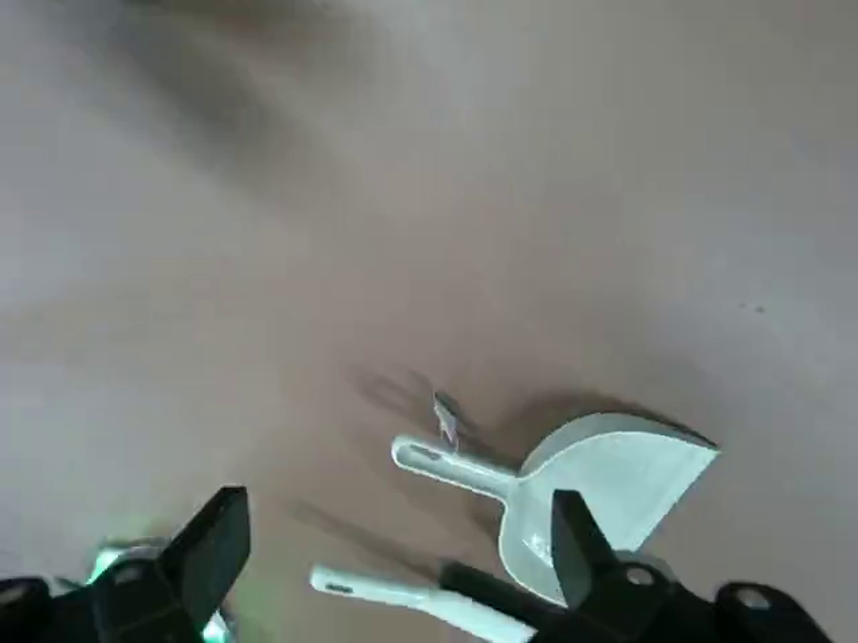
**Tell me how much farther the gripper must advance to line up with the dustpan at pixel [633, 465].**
Roughly 346 millimetres

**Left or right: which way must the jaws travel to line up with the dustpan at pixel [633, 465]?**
Right

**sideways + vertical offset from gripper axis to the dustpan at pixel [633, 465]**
202 millimetres right, then 129 millimetres down

